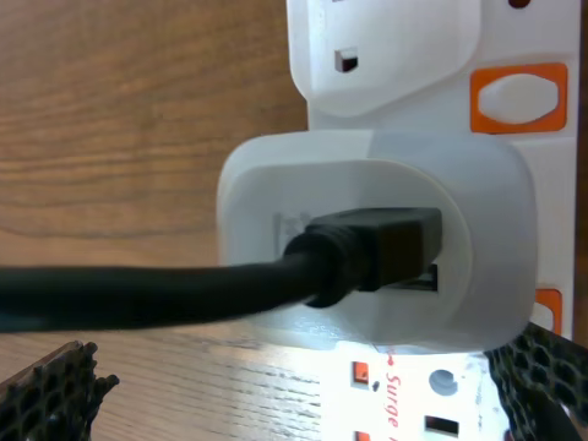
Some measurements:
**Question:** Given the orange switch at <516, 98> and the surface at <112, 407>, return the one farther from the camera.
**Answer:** the surface at <112, 407>

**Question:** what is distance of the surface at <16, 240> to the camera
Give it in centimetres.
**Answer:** 22.0 cm

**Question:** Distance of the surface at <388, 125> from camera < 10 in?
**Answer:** yes

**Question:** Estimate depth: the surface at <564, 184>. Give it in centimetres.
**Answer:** 9.9 cm

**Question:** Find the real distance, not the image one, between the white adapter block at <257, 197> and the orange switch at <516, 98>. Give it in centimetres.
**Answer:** 6.6 cm

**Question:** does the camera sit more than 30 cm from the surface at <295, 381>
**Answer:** no

